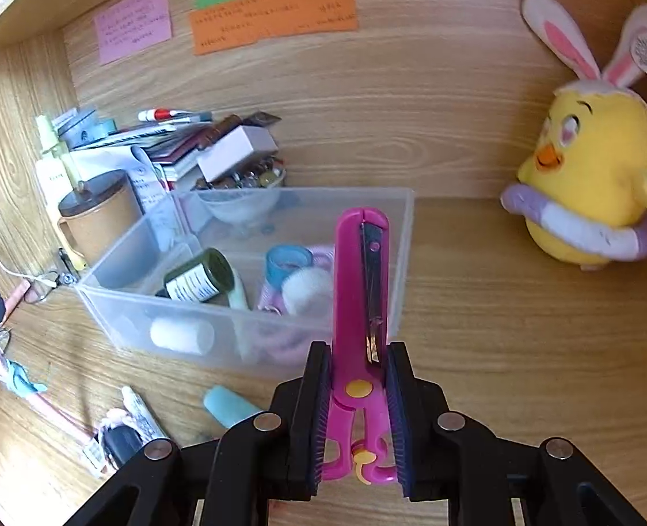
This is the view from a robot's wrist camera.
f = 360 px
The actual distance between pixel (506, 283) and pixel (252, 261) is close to 25 cm.
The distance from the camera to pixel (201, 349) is 25 cm.
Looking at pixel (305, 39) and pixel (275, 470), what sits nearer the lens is pixel (275, 470).
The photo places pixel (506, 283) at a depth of 29 cm.
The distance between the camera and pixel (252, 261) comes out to 36 cm.
